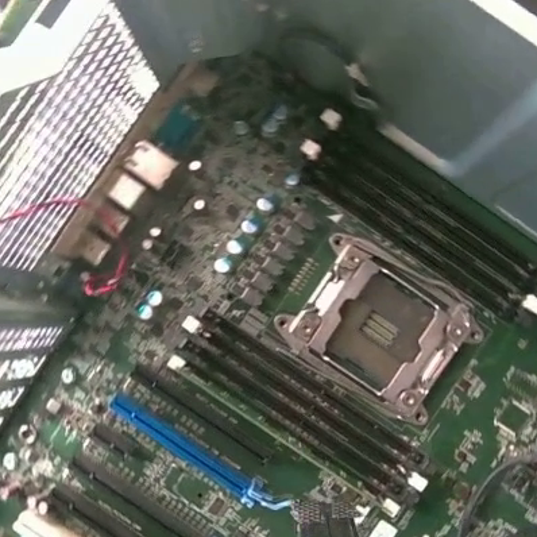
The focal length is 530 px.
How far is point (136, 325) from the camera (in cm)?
29.9
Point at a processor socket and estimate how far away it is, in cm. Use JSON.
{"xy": [367, 325], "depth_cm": 29.9}
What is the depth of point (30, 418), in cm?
29.9
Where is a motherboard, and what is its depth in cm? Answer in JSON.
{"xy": [324, 328], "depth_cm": 29.1}
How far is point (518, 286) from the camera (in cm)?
29.6
